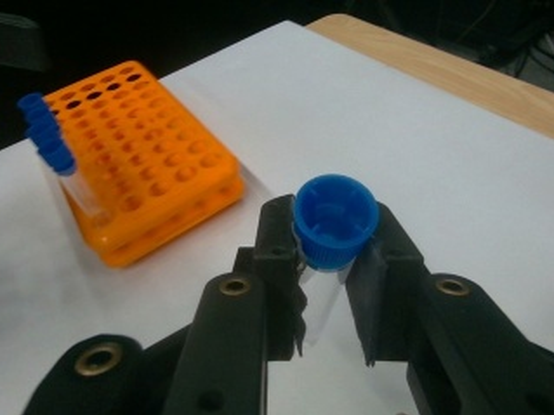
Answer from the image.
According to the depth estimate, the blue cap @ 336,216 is 88 millimetres from the camera.
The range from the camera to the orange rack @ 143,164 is 308 millimetres.
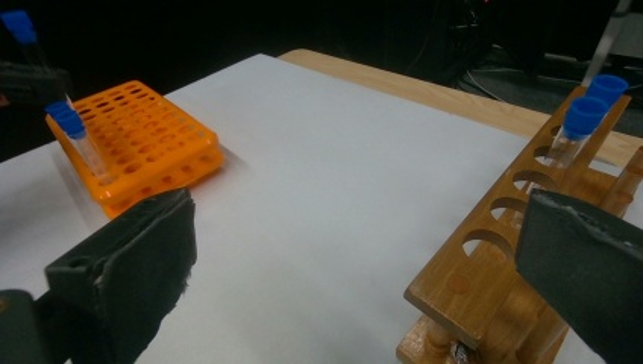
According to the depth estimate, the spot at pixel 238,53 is 1284 millimetres from the camera.
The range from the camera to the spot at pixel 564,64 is 1774 millimetres.
